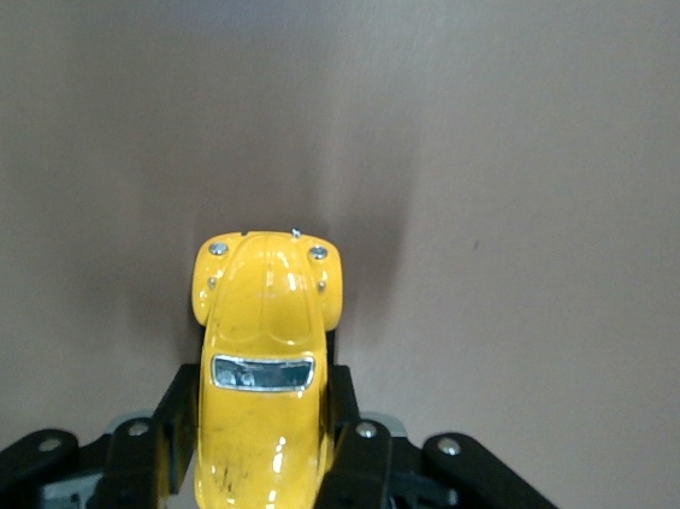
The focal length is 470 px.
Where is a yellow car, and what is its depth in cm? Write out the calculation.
Pixel: (266, 293)
Edges: (201, 369), (326, 369)
Size in pixels = 326 − 201 = 125 px
True size ≈ 3.6 cm
Depth = focal length × true size / size in pixels = 470 × 3.6 / 125 = 13.5 cm
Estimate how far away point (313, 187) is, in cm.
15.7
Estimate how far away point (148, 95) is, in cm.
15.1
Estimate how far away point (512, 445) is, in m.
0.172
